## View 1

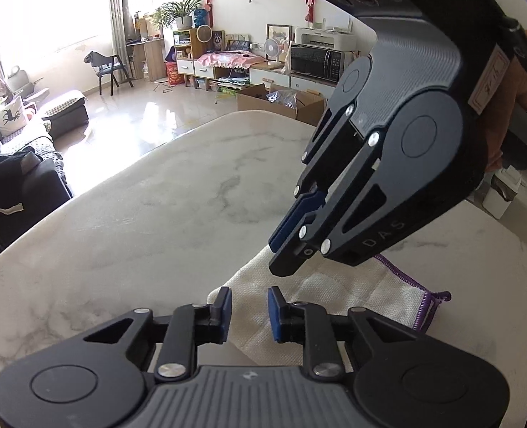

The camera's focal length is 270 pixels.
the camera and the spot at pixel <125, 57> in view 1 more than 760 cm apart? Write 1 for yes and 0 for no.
0
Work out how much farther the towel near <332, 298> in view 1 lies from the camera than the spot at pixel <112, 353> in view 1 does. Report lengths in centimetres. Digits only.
13.1
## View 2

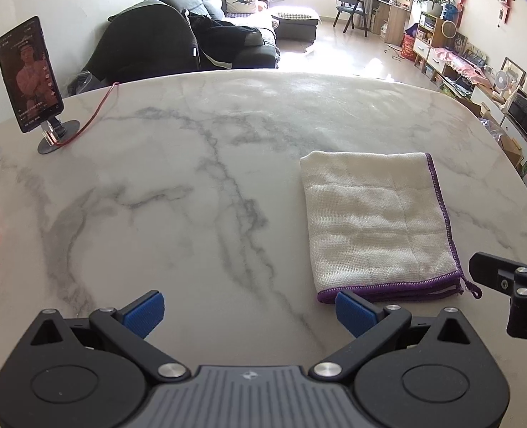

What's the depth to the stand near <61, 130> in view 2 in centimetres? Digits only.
30.6
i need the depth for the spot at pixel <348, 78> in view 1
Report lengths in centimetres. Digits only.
14.8
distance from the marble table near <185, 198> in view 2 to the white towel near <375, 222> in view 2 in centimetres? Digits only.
16.7
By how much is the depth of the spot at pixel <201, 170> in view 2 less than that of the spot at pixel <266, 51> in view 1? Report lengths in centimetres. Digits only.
182.1
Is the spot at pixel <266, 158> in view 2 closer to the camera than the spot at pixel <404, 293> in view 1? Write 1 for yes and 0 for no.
0
